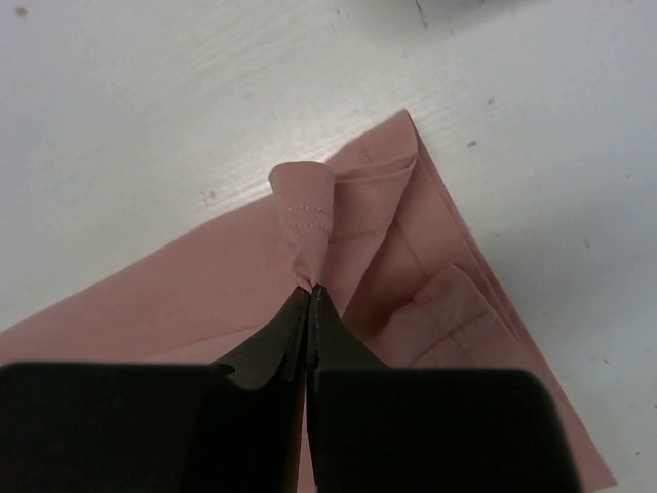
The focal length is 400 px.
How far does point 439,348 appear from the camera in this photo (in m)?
0.21

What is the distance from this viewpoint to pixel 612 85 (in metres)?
0.19

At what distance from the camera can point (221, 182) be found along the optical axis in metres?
0.22

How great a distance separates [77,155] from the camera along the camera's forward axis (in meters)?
0.23

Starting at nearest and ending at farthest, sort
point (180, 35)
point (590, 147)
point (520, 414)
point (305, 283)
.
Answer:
point (520, 414), point (305, 283), point (590, 147), point (180, 35)

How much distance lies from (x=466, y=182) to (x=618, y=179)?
0.230 feet

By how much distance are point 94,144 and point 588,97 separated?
0.26 meters

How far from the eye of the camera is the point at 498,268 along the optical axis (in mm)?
202

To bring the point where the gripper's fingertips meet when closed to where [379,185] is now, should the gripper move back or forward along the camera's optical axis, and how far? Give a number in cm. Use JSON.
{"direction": "forward", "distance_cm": 5.0}

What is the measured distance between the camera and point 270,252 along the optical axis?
22.1 centimetres

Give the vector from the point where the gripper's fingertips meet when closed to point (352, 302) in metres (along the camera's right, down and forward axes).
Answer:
(0.019, 0.010, 0.065)

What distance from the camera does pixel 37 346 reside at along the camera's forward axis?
25.1 centimetres

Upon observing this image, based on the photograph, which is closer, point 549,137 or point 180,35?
point 549,137

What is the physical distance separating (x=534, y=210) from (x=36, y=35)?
293mm

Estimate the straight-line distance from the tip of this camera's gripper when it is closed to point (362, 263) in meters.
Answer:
0.06

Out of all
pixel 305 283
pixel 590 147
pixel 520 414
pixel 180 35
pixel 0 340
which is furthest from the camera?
pixel 0 340

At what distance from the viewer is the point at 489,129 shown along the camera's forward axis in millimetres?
197

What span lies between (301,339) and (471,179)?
141mm

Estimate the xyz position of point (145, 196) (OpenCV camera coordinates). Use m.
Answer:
(-0.106, -0.032, 0.230)

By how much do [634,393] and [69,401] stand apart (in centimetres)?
24.6

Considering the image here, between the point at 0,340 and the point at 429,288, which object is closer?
the point at 429,288

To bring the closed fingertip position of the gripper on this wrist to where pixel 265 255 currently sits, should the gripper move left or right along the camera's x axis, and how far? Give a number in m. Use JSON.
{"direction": "left", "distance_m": 0.029}

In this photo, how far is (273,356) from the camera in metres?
0.08

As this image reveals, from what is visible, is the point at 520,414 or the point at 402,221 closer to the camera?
the point at 520,414

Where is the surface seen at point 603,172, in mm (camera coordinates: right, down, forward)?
(131, -39, 190)

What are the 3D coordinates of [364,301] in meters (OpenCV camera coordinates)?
(0.019, 0.026, 0.214)

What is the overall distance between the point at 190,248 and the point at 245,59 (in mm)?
107
